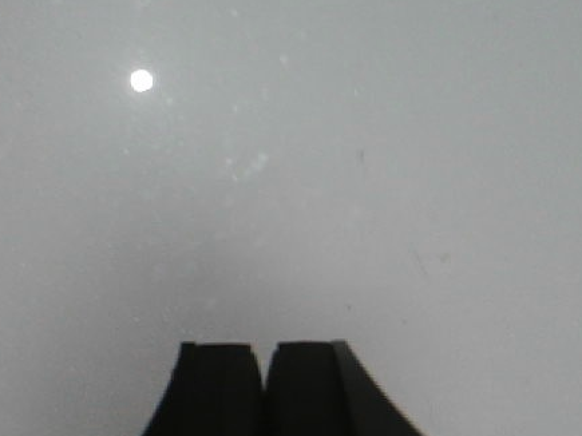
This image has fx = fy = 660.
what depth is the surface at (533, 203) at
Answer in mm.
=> About 320 millimeters.
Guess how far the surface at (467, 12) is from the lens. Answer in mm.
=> About 356 millimeters.
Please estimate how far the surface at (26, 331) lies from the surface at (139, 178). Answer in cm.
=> About 8.9 centimeters.
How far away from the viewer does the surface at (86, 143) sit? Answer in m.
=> About 0.329 meters.
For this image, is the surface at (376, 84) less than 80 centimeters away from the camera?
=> Yes.
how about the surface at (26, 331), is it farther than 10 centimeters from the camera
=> Yes.
